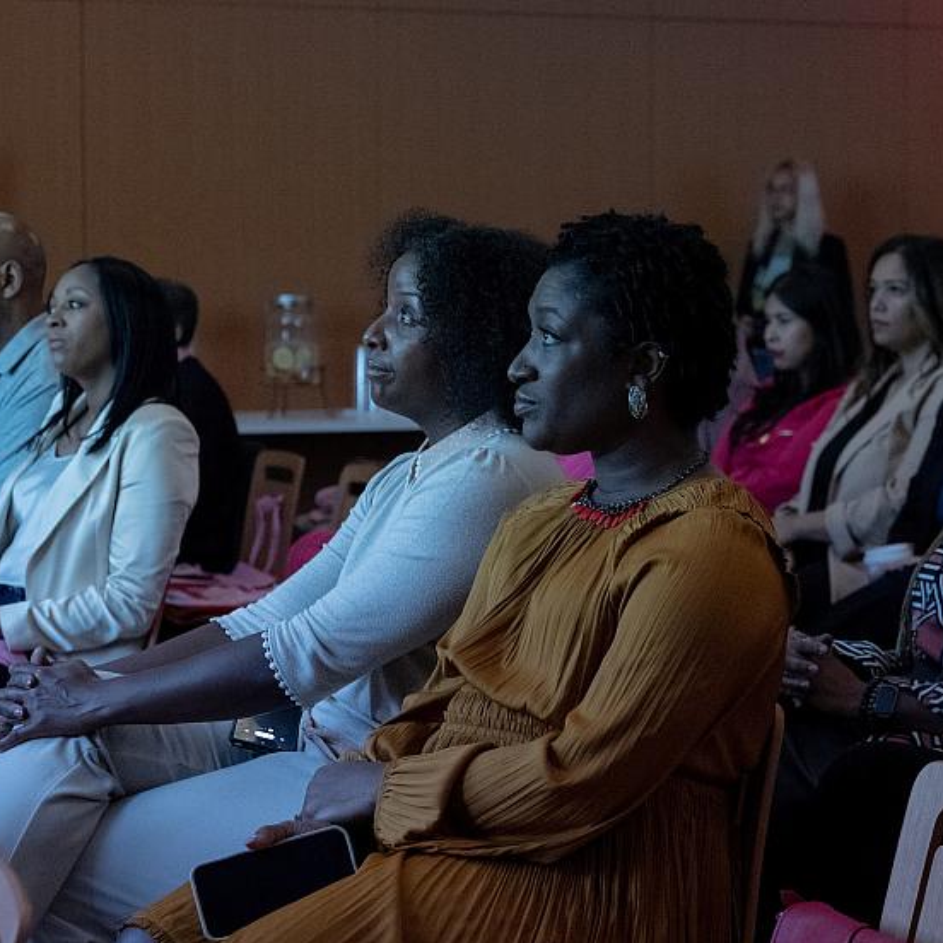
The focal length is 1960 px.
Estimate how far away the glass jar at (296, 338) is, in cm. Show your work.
Endpoints: (293, 293), (292, 385)
Actual span ≈ 35.9 cm
Apparent span = √((293 − 292)² + (385 − 293)²) = 92 px
Distance from the camera = focal length × actual span ÷ apparent span = 1960 × 35.9 ÷ 92 = 764.8 cm
